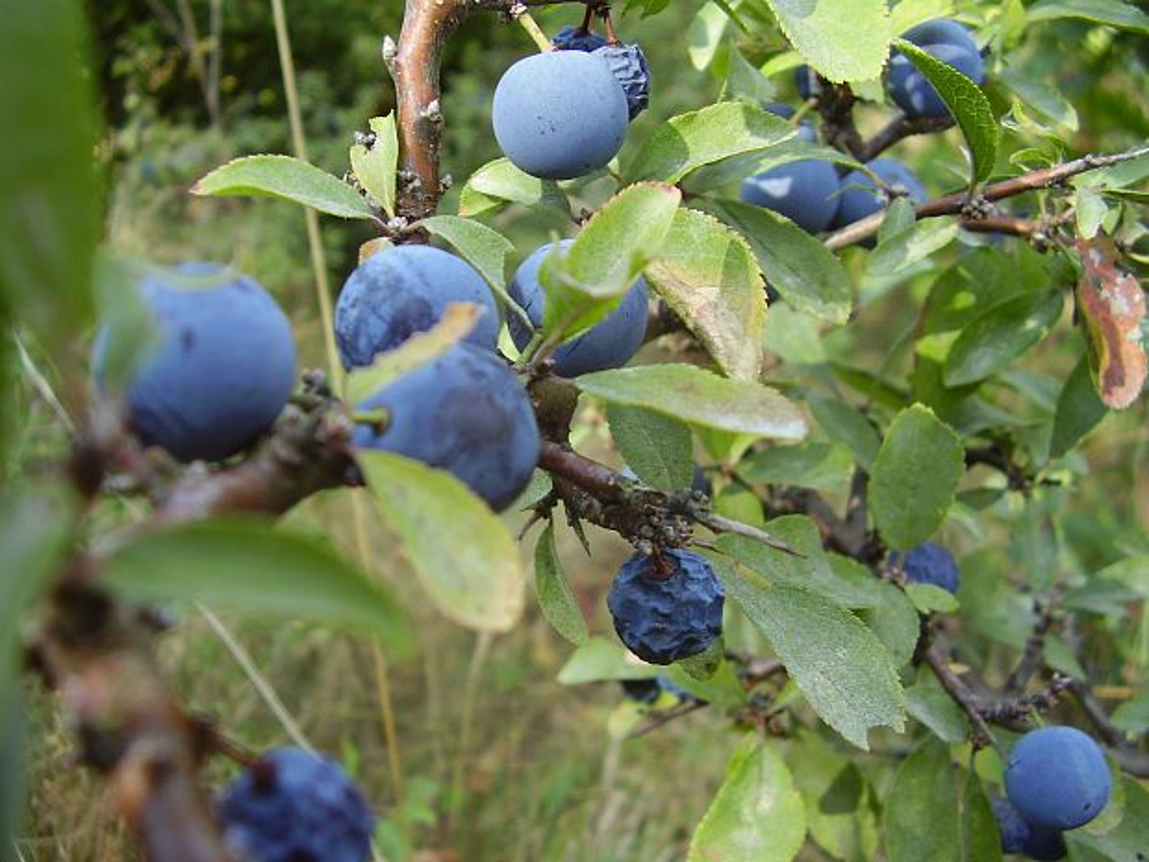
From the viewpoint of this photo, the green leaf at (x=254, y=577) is 11.2 centimeters away.
